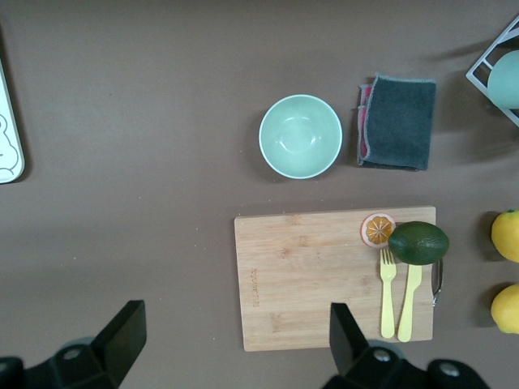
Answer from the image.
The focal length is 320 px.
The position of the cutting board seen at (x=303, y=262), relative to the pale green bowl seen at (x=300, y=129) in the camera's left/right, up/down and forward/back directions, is 0.9 centimetres right, 21.4 centimetres down and 2.9 centimetres forward.
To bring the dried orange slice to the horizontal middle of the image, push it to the left.
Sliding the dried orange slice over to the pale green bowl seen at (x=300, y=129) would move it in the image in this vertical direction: up.
